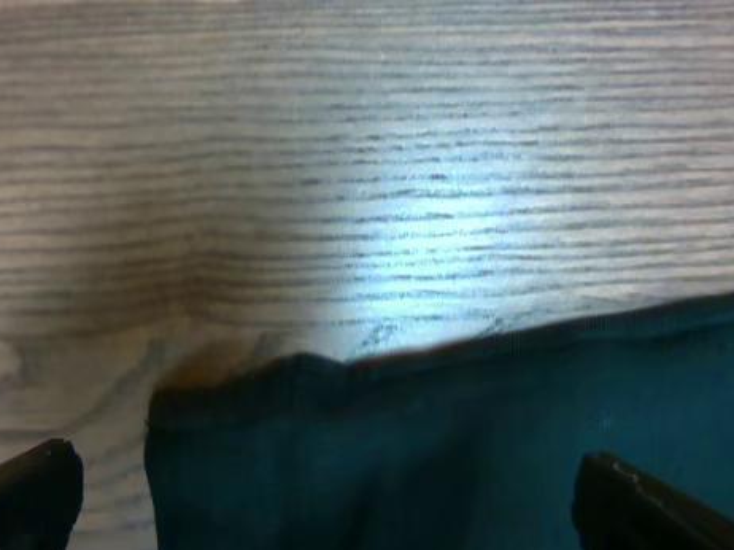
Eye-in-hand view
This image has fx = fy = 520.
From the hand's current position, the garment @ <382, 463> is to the right.
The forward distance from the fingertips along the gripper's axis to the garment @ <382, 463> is 0.037 m.
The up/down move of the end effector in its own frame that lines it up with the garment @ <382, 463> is 0.036 m down.
